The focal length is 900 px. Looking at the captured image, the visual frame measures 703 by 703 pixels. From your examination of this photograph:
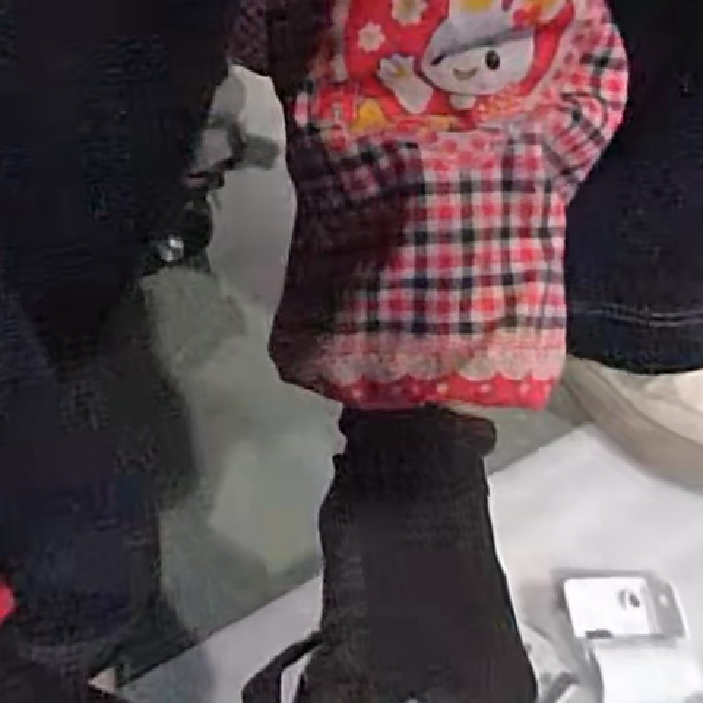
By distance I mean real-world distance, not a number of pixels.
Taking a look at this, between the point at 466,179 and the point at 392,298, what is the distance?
0.133 ft

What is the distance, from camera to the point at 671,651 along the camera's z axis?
453 mm

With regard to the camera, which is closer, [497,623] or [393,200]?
[393,200]

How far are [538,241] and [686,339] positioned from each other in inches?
9.94

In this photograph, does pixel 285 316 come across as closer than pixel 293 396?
Yes

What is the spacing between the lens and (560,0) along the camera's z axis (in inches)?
10.09

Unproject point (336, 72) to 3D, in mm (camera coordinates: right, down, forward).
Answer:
(-4, -82, 258)

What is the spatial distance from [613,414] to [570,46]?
297mm

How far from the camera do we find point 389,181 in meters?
0.260

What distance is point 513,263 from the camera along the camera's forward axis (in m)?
0.266

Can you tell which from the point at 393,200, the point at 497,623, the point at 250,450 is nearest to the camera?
the point at 393,200

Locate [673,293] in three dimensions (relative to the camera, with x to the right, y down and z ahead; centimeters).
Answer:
(17.2, -3.2, 49.3)

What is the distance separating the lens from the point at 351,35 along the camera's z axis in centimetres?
25.6

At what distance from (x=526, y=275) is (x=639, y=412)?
0.281 meters

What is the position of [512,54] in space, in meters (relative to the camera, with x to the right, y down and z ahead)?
(0.049, -0.090, 0.268)

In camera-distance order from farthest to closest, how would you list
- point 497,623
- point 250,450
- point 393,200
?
1. point 250,450
2. point 497,623
3. point 393,200

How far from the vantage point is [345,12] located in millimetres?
256

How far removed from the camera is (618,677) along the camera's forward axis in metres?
0.452

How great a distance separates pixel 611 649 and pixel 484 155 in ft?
0.975

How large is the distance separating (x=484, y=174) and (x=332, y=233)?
5.1cm

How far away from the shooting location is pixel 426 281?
0.852 feet

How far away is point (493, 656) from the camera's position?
0.935 ft

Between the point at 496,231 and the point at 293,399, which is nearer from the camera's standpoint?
the point at 496,231
